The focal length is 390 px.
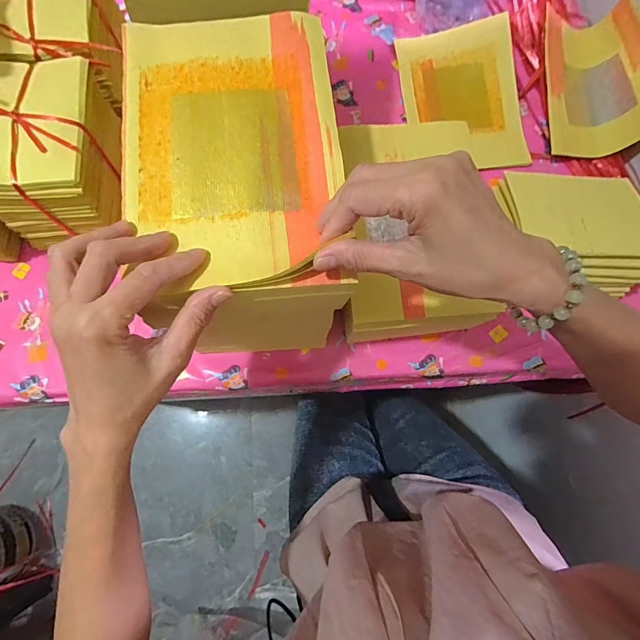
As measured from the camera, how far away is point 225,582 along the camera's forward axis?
1.081 m

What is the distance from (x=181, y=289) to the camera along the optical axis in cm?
25.8

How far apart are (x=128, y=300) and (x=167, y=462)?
3.595 ft

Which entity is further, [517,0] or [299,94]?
[517,0]

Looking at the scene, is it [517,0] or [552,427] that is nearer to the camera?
[517,0]

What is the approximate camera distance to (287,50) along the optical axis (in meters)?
0.313

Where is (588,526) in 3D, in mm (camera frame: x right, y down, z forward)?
(486, 379, 726)

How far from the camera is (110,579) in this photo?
255 millimetres

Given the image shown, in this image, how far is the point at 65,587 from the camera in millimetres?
258

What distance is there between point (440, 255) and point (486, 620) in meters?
0.212

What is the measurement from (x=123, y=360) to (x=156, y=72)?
0.231 m

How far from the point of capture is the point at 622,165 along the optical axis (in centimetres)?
55.4

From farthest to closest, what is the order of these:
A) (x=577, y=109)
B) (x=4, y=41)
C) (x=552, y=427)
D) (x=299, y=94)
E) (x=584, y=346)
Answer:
1. (x=552, y=427)
2. (x=577, y=109)
3. (x=4, y=41)
4. (x=299, y=94)
5. (x=584, y=346)

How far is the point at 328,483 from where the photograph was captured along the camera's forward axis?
0.604 meters

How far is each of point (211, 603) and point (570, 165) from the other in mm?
1311

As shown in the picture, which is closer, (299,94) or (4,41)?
(299,94)

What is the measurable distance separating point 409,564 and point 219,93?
416 mm

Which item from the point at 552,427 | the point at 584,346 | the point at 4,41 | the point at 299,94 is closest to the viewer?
the point at 584,346

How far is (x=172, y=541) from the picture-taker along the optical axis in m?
1.098

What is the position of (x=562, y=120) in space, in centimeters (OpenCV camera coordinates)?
(33.6, -27.8, 56.8)

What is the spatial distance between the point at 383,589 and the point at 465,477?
35.6cm

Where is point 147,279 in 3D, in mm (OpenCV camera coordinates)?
(-103, -24, 225)

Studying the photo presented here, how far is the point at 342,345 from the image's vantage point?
0.496m
